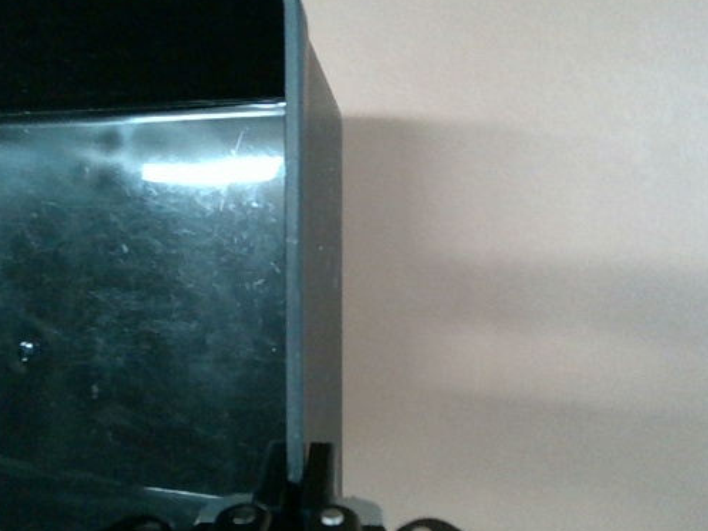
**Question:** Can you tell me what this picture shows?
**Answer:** A dark, glossy, scuffed surface with a grey raised edge stands beside a plain pale beige surface, with black gripper parts at the bottom.

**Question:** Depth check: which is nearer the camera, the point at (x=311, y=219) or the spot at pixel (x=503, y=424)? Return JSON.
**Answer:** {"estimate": "point at (x=311, y=219)"}

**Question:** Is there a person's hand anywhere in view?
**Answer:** No, there isn't.

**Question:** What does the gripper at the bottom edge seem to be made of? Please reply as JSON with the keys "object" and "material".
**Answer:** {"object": "gripper", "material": "black plastic with metal screws"}

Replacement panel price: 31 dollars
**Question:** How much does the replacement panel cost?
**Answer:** 31 dollars

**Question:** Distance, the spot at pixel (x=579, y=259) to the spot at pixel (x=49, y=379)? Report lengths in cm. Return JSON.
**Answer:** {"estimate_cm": 25.7}

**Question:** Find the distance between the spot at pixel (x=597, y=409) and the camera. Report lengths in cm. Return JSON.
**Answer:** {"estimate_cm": 26.2}

